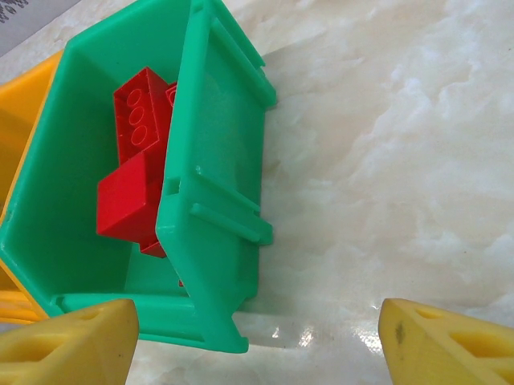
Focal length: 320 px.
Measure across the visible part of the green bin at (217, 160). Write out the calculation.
Actual size ≈ 13.4 cm
Edges: (31, 136), (260, 187)
Size in the image = √((260 - 31)² + (187 - 136)²) = 235 px
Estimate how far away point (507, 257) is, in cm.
12.1
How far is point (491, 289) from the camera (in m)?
0.119
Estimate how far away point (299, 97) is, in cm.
19.8
